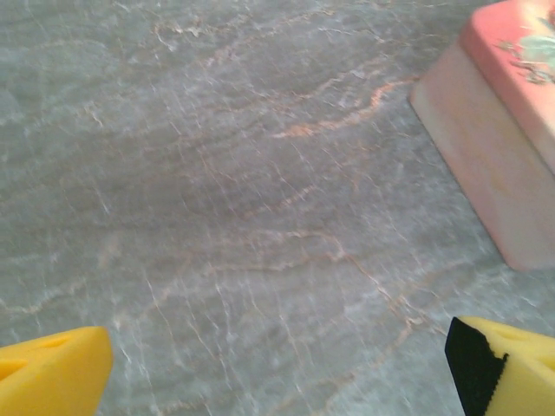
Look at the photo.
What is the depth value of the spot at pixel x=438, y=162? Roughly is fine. 28 cm
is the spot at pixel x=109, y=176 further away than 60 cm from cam No
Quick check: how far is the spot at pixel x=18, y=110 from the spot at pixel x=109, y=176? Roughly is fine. 8 cm
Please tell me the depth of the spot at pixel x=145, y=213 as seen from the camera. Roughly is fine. 23 cm
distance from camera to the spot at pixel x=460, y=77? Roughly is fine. 24 cm
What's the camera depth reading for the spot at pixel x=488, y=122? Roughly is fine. 23 cm
